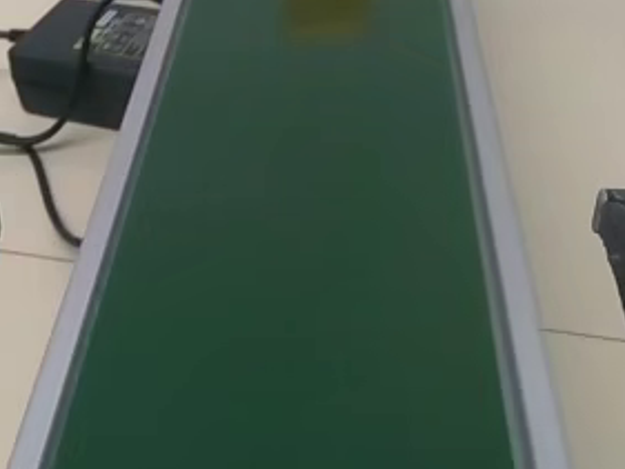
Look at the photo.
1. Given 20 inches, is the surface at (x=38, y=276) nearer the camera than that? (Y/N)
Y
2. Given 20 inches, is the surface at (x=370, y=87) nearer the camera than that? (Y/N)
Y
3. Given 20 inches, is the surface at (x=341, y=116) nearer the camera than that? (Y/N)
Y
